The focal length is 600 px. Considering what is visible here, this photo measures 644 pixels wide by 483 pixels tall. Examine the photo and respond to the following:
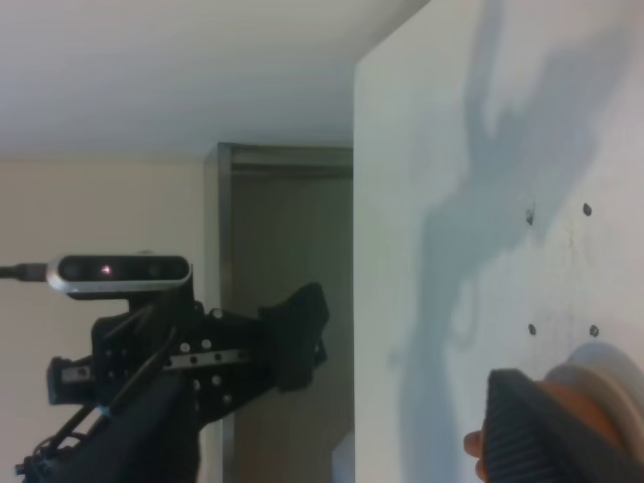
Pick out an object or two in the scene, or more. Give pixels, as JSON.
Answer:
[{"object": "teapot", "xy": [584, 404]}]

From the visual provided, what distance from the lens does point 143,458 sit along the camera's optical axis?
3.46 inches

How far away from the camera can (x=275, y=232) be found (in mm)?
1141

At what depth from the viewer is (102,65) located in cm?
66.5

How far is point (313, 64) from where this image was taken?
2.351ft

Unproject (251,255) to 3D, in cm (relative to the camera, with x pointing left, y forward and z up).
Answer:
(12.9, 113.0, -1.8)

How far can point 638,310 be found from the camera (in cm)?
34.8

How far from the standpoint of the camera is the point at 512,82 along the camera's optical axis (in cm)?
46.6

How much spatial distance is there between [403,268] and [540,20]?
296 mm

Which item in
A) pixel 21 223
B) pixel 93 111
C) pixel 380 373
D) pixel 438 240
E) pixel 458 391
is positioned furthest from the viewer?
pixel 21 223

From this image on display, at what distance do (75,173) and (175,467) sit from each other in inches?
43.35

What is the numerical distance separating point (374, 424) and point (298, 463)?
0.46 meters

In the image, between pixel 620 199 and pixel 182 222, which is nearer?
pixel 620 199

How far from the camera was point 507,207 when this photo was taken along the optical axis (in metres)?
0.47

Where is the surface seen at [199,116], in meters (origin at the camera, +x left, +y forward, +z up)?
(0.174, 0.879, 0.187)

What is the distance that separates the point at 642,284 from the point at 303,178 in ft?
2.78

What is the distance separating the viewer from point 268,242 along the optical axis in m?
1.14

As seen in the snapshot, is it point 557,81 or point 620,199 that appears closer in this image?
point 620,199
